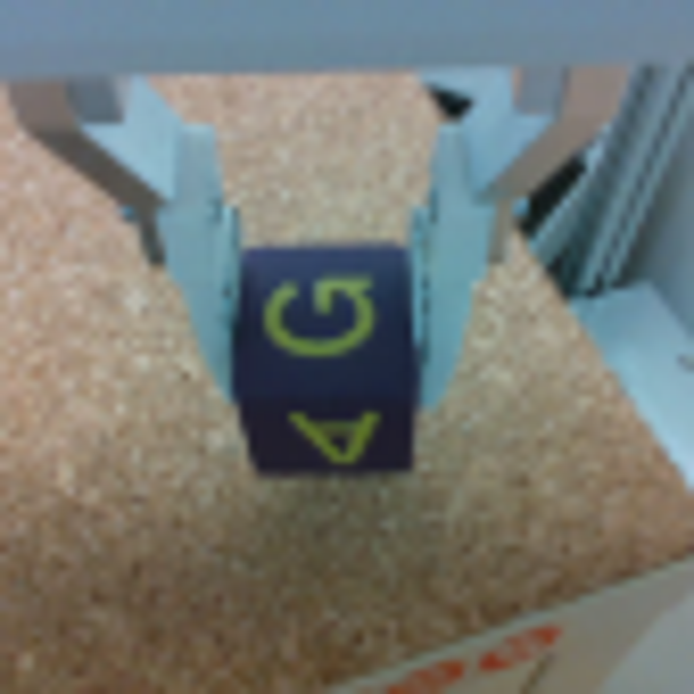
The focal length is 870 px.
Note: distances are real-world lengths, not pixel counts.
Prompt: Distance, the point at <326, 367> to the point at <351, 499>?
Response: 7 cm

Prompt: the depth at the point at <367, 375>?
Response: 18 cm

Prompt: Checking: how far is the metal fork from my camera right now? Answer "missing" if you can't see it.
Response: missing

Prompt: Find the purple block and give the pixel. Answer "missing" if you can't see it.
Response: <334, 367>

